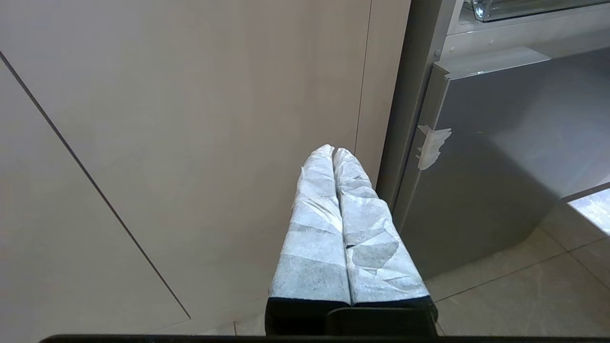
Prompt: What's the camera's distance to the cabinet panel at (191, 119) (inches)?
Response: 20.4 in.

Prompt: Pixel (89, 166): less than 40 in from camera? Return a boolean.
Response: True

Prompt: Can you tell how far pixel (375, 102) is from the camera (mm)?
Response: 601 mm.

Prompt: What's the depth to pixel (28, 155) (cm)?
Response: 48.0 cm.

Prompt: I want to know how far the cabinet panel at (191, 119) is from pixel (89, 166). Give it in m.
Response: 0.191 m.

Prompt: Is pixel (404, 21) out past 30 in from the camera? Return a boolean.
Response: False

